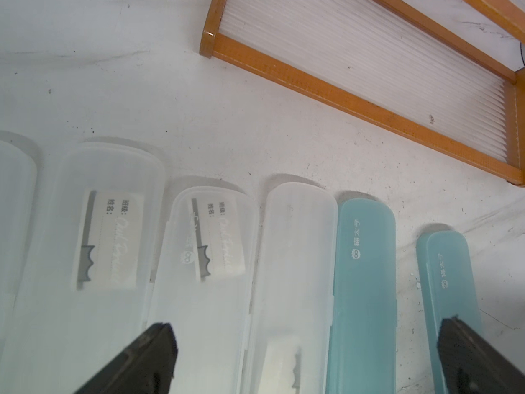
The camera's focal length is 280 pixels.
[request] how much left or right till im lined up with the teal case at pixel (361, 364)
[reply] 6.4 cm right.
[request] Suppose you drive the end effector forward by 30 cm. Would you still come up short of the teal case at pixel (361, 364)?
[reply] No.
